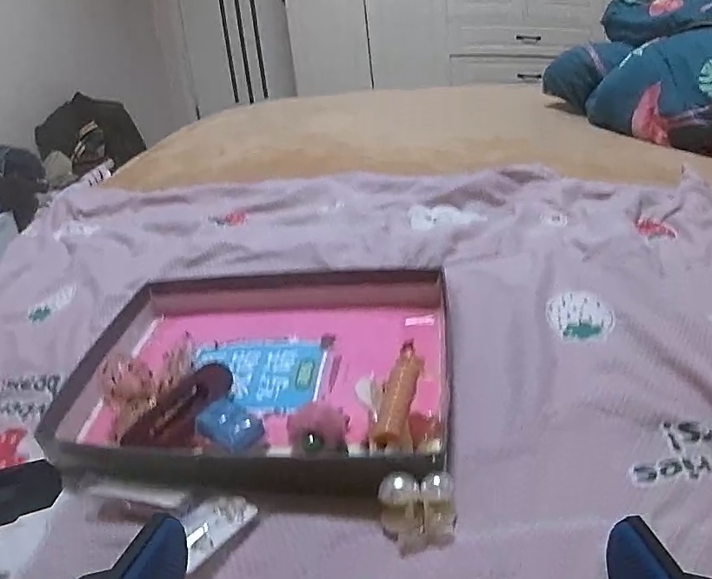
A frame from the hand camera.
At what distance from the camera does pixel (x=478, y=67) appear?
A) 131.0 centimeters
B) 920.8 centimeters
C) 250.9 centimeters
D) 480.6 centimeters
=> C
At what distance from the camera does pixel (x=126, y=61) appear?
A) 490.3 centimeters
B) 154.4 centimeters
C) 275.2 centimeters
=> C
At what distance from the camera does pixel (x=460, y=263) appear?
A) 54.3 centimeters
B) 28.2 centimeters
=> A
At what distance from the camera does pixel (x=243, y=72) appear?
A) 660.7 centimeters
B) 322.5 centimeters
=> B
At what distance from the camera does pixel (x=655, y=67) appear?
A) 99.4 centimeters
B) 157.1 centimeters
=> A
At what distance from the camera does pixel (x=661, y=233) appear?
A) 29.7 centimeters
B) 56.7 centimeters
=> B
